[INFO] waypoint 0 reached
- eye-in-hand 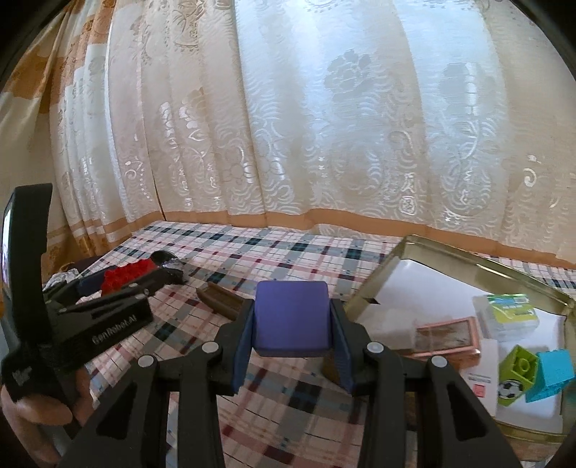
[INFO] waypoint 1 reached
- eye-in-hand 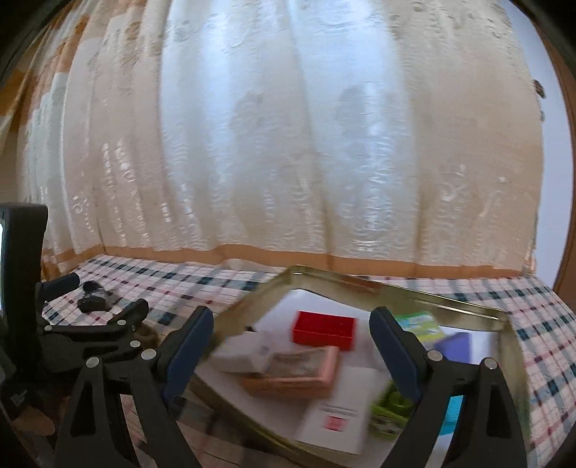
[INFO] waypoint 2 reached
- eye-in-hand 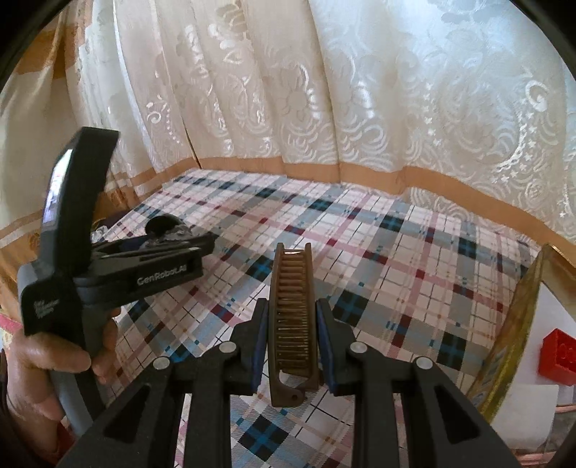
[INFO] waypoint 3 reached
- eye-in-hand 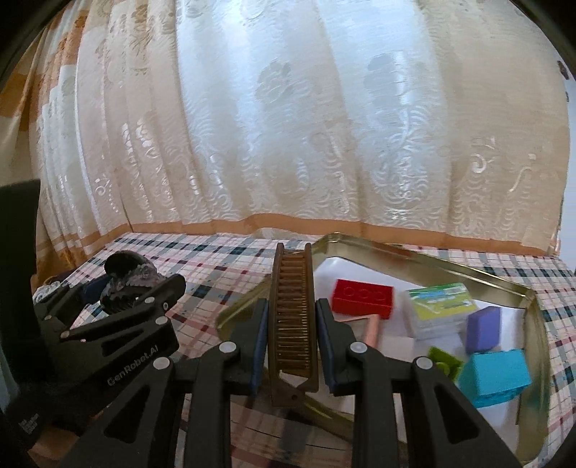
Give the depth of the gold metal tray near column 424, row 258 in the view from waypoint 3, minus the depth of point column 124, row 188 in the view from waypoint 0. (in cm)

-25.0 centimeters

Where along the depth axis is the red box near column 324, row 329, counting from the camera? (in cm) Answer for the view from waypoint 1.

21.0 centimeters

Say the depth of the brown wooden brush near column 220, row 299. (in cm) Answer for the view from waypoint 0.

23.4 centimeters

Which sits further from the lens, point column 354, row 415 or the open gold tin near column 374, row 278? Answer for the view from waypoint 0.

the open gold tin near column 374, row 278

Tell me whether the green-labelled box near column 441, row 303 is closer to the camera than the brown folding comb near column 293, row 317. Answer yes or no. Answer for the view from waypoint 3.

no

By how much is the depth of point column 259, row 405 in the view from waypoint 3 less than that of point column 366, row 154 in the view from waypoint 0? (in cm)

15.0 centimeters

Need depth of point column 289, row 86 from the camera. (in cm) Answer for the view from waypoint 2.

21.0 centimeters

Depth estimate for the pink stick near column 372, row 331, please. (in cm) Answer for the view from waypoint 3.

14.7 centimeters

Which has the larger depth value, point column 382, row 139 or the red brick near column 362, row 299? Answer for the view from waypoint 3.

point column 382, row 139

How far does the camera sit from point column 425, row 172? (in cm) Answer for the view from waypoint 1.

27.9 centimeters

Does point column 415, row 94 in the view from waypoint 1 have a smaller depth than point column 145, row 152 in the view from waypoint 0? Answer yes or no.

yes

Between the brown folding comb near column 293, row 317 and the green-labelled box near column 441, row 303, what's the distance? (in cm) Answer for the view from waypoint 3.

16.5 centimeters

